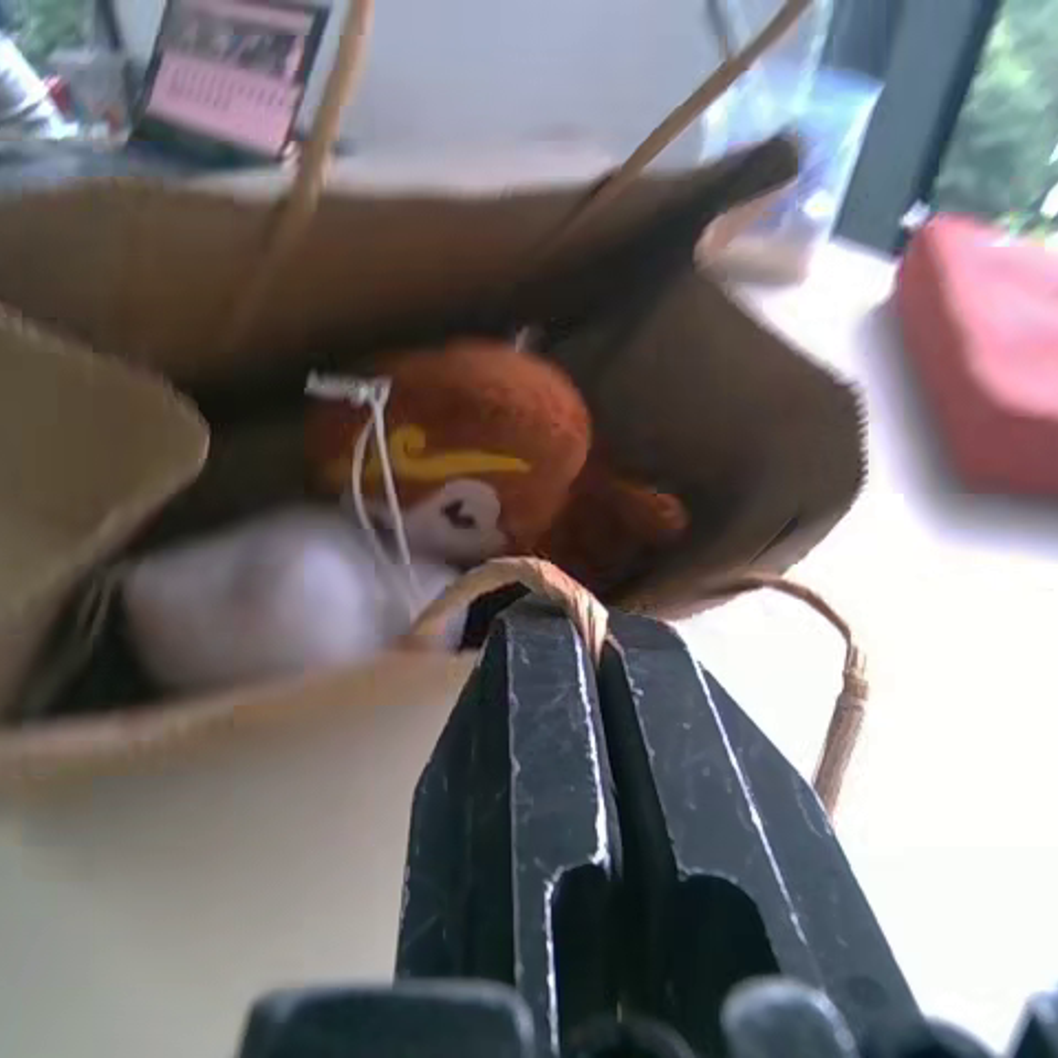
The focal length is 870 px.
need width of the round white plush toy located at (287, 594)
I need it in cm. 4 cm
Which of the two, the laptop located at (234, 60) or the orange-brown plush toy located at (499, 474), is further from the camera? the laptop
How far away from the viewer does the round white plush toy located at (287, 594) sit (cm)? 21 cm
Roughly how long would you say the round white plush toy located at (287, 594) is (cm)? 7 cm
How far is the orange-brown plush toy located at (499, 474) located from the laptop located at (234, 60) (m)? 0.82 m
